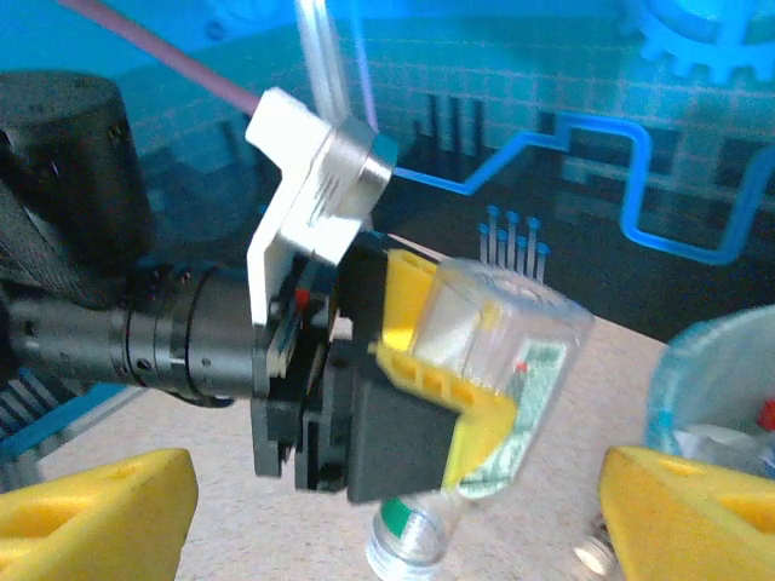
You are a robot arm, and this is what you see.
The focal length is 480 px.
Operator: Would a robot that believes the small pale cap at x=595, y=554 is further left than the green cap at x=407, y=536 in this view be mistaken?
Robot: yes
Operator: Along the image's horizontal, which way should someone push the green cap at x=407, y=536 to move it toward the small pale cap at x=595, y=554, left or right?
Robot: right
